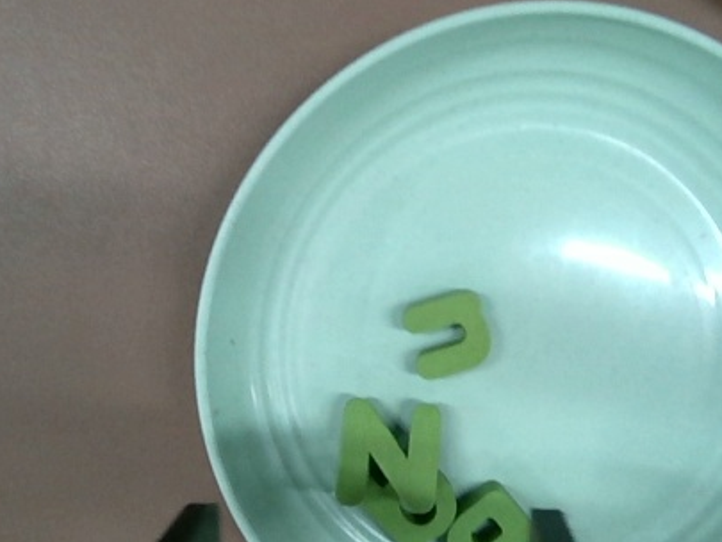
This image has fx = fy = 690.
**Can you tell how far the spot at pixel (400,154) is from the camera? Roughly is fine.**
roughly 8 in

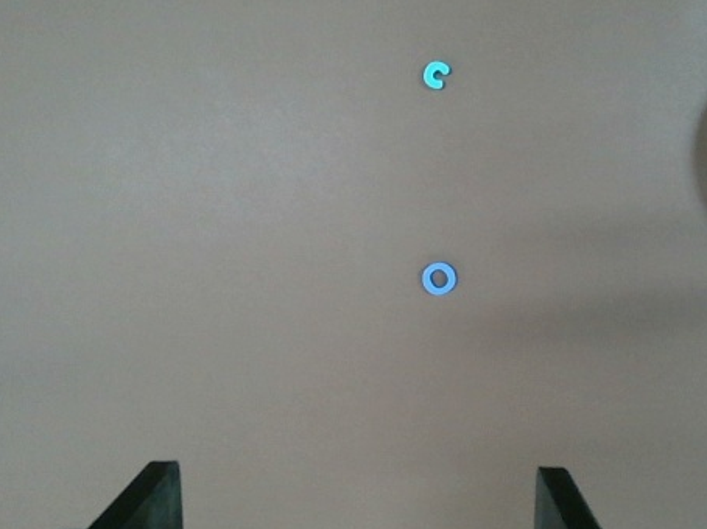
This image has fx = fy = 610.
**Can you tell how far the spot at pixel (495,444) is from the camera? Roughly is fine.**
roughly 24 in

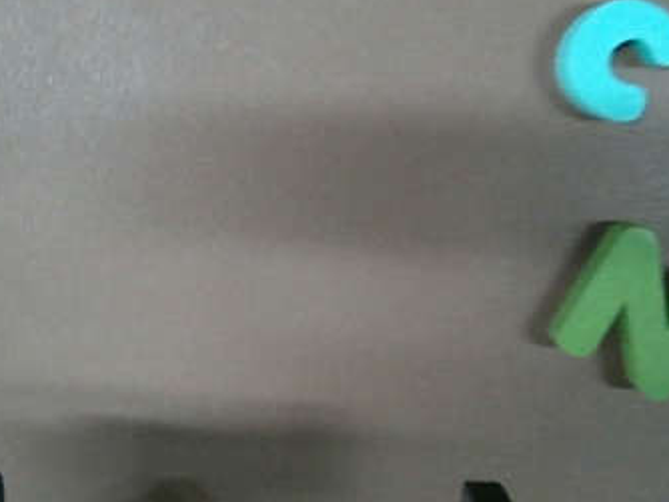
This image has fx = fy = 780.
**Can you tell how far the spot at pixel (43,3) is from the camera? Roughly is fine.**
roughly 7 in

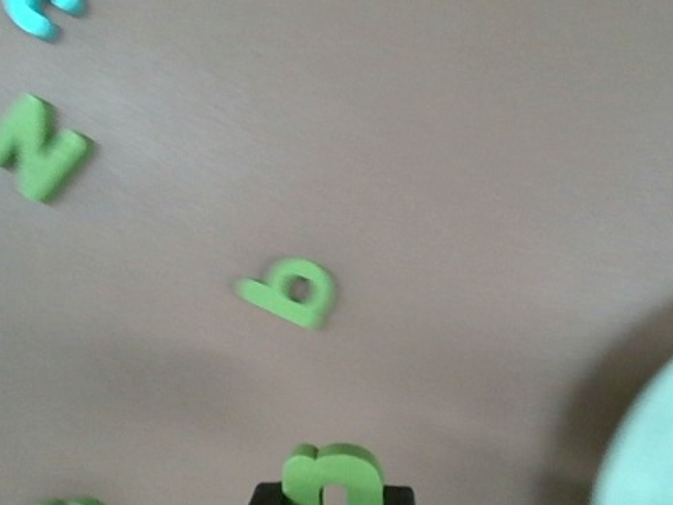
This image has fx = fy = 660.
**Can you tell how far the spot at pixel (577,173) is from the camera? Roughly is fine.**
roughly 10 in

